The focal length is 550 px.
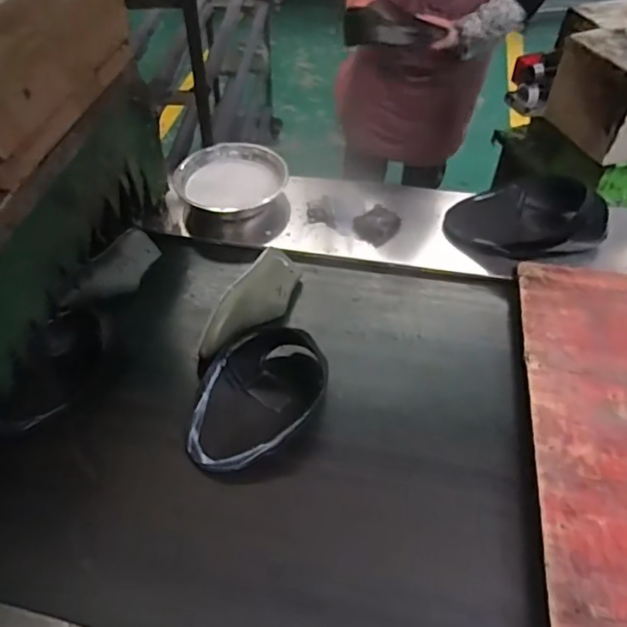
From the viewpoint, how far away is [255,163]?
126.3 centimetres

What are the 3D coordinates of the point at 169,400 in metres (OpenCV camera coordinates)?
(-0.237, 0.142, 0.885)

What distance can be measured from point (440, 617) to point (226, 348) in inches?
18.99

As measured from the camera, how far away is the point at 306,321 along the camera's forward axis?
1062mm

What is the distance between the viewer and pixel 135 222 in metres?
1.062

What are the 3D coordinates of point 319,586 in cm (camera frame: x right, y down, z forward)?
(0.4, 35.6, 73.4)

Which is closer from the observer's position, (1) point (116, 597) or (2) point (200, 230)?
(1) point (116, 597)

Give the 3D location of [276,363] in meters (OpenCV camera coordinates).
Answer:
(-0.069, 0.088, 0.979)

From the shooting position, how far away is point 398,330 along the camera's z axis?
1.045 m

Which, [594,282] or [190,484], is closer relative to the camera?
[190,484]

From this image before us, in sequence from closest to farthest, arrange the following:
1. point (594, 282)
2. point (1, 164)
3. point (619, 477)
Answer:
point (1, 164) → point (619, 477) → point (594, 282)

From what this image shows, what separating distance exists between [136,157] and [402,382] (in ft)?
2.106

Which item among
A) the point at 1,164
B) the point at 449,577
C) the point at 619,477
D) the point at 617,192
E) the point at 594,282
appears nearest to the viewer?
the point at 1,164

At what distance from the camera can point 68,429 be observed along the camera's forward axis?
2.583 feet

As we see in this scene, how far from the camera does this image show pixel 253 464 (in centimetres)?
82.0

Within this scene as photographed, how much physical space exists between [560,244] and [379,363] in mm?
455

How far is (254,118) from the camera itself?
2325 millimetres

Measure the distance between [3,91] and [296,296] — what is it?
628 mm

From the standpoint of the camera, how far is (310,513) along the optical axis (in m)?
0.778

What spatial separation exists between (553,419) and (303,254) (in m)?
0.543

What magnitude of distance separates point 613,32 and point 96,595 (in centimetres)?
150.7

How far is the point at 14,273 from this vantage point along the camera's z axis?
0.686 metres

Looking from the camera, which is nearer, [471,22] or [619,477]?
[619,477]
